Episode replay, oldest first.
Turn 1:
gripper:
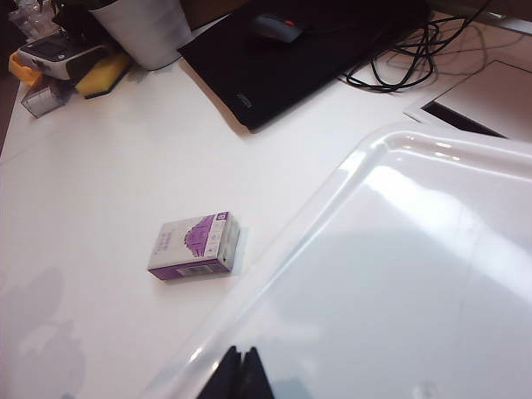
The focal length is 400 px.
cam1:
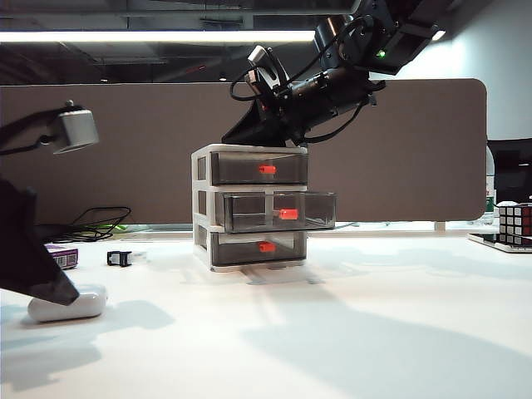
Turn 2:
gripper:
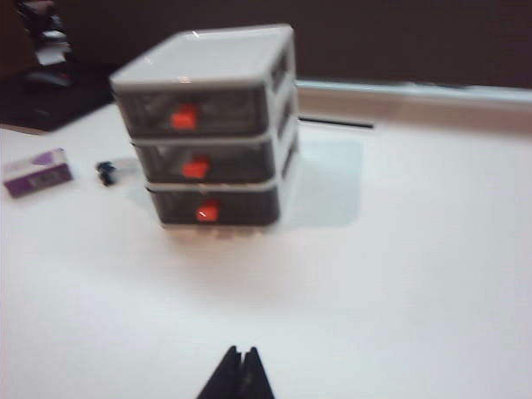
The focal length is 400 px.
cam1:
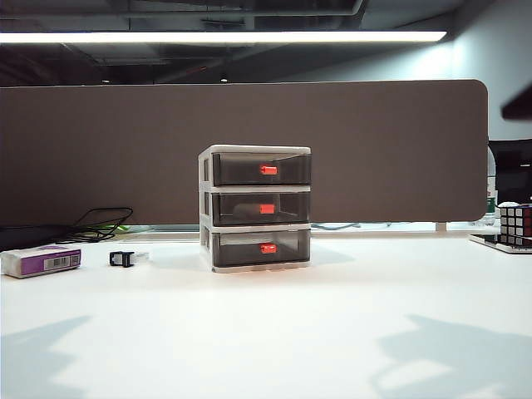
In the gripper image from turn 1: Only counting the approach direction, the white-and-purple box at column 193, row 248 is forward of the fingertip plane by 219 mm.
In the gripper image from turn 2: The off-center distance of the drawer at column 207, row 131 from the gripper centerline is 59 mm to the left.
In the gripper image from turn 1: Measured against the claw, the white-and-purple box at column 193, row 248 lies left.
